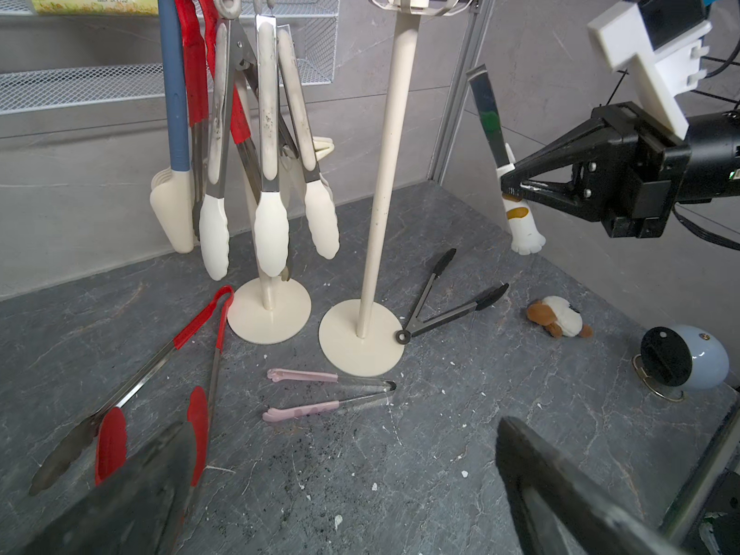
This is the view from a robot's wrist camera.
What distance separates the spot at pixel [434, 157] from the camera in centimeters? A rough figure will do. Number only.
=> 90
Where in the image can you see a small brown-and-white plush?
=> [556, 316]
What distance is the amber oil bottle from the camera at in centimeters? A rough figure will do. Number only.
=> Can't see any amber oil bottle
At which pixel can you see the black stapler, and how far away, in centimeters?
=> Not found
